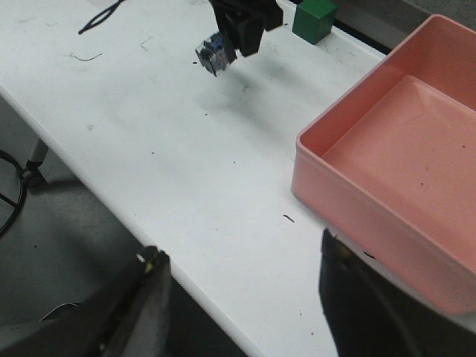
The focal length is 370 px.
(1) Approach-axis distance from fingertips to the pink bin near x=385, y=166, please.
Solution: 35.1 centimeters
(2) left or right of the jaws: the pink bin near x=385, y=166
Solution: right
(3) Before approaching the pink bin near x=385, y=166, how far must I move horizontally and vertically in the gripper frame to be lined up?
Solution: right: 18.8 centimeters, then down: 9.3 centimeters
